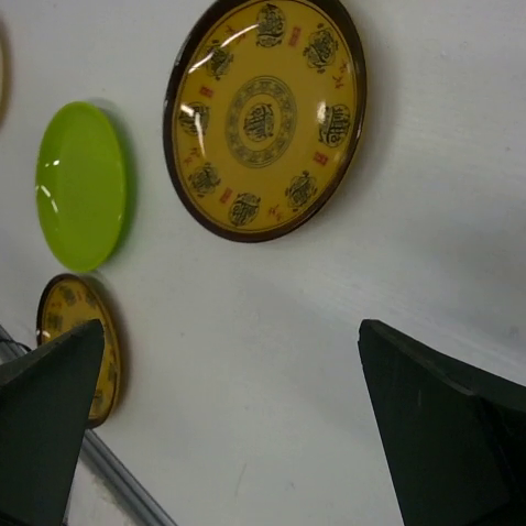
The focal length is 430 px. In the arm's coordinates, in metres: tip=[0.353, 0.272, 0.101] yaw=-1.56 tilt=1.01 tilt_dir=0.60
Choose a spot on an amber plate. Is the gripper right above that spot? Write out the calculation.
Amber plate: pixel (73, 300)
Going straight down, the gripper lands at: (367, 297)
Gap right in the picture ≈ -0.301 m
Gap up in the picture ≈ -0.026 m
Picture right, in the arm's axes = (cos(yaw), sin(yaw)) = (cos(-1.56), sin(-1.56)) = (0.011, -1.000)
Picture up, in the arm's axes = (-sin(yaw), cos(yaw)) = (1.000, 0.011)
Move = gap right × picture right + gap up × picture up = -0.301 × (0.011, -1.000) + (-0.026) × (1.000, 0.011) = (-0.029, 0.301) m
Goal = tip + move = (0.353, 0.272) + (-0.029, 0.301) = (0.324, 0.573) m
Length of the move = √((-0.029)² + 0.301²) = 0.302 m
Lined up (within 0.02 m)? 0.302 ≥ 0.02, so no
